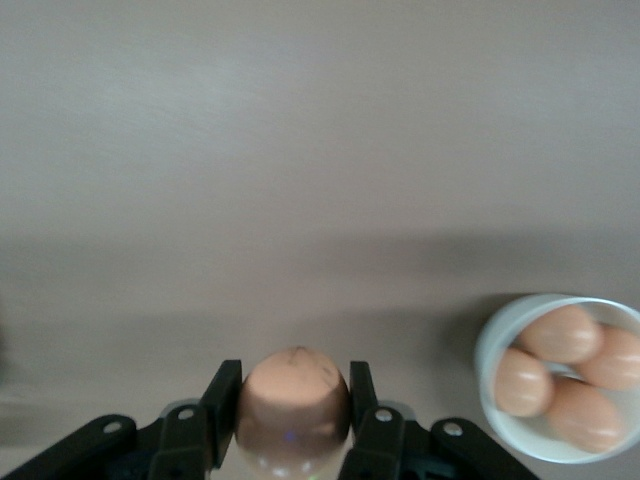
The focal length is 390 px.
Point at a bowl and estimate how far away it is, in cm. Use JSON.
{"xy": [530, 435], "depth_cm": 26.6}
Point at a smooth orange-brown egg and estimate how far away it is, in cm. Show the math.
Pixel: (614, 369)
Edges: (607, 326), (607, 387)
Span in pixels = 387 - 326 = 61 px
True span ≈ 3.9 cm
Distance from the camera = focal length · true span / span in pixels = 390 · 3.9 / 61 = 24.9 cm
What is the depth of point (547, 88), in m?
0.262
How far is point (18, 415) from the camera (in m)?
0.312
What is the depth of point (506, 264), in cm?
28.4
